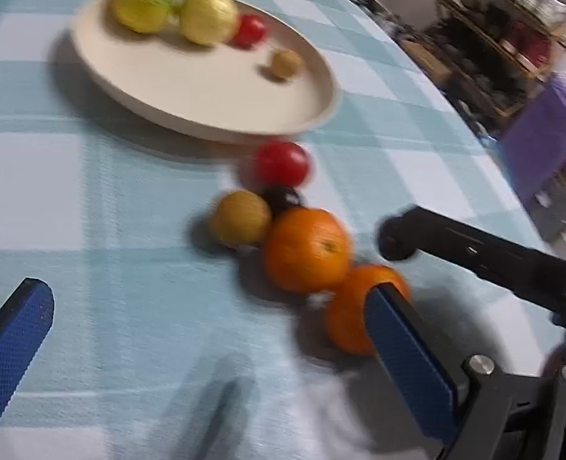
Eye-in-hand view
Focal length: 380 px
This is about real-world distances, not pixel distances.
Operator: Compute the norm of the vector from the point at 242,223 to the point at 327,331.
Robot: A straight line from the point at 242,223 to the point at 327,331 would be 8 cm long.
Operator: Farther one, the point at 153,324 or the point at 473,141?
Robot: Between the point at 153,324 and the point at 473,141, the one lying at greater depth is the point at 473,141.
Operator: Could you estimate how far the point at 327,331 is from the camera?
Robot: In this image, the depth of the point at 327,331 is roughly 20 cm.
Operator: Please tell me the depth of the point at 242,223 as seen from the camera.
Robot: The point at 242,223 lies at roughly 19 cm from the camera.
